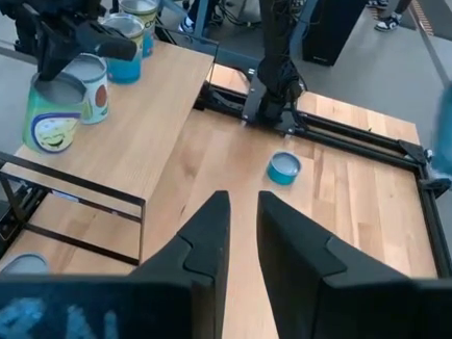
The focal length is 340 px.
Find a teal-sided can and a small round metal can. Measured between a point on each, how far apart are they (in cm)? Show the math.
Teal-sided can: pixel (55, 103), depth ≈ 40.7 cm
Small round metal can: pixel (284, 165), depth ≈ 69.6 cm
Offset in the image plane ≈ 35.6 cm
Depth offset = 69.6 - 40.7 = 28.9 cm
Total distance = √(offset in the image plane² + depth offset²) = √(35.6² + 28.9²) = 45.9 cm
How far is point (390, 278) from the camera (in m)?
0.06
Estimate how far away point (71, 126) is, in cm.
41.8
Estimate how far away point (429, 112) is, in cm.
248.7
